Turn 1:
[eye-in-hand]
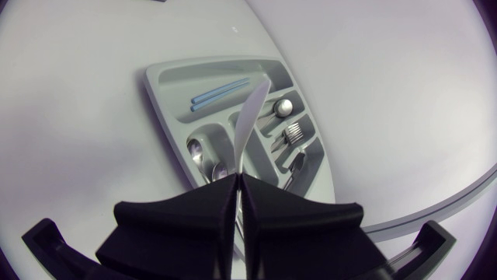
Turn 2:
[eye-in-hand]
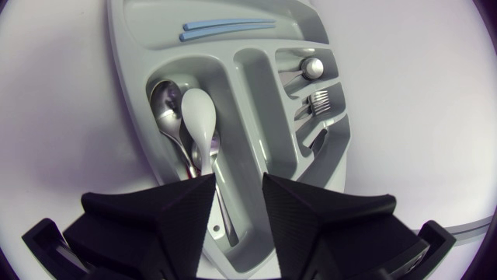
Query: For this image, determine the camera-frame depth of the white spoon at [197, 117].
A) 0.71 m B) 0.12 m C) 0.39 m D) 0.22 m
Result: B) 0.12 m
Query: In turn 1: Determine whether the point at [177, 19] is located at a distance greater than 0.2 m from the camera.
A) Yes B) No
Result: A) Yes
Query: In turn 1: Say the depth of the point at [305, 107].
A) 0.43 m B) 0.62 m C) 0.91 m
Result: A) 0.43 m
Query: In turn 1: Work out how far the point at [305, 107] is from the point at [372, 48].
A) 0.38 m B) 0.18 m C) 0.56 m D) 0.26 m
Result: A) 0.38 m
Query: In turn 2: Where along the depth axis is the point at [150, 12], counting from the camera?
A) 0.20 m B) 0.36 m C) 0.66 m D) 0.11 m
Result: D) 0.11 m
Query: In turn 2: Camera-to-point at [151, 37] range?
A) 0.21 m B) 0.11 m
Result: B) 0.11 m
